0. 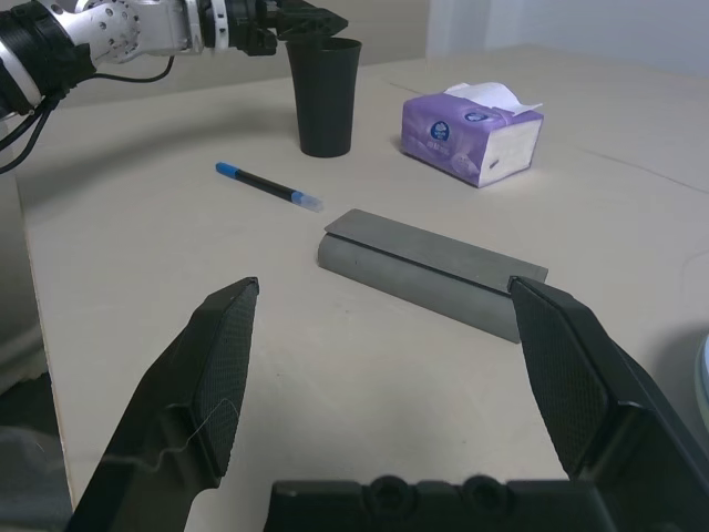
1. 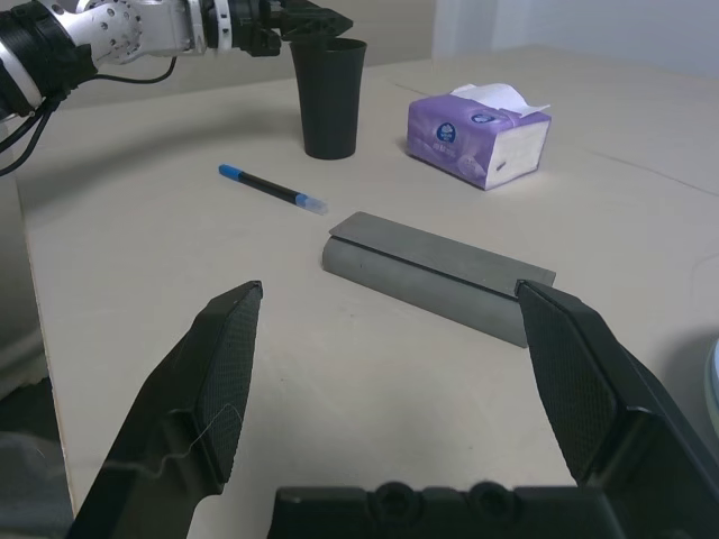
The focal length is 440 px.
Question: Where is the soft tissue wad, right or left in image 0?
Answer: right

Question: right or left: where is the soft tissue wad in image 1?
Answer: right

